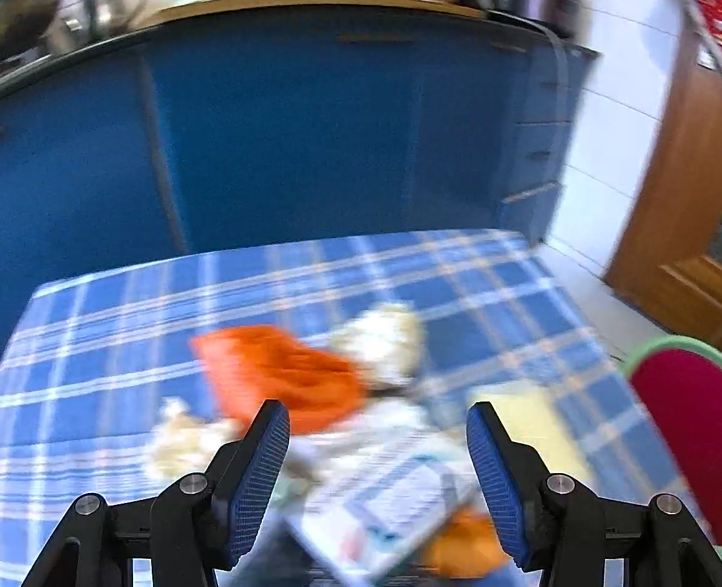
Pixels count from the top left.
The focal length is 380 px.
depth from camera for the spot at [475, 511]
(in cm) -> 17.2 cm
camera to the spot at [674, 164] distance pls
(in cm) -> 79.6 cm
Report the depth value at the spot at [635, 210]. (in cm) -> 98.5 cm
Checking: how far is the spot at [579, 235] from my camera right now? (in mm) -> 1256 mm
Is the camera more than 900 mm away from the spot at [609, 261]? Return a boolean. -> true
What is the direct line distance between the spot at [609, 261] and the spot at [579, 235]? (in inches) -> 6.0 in
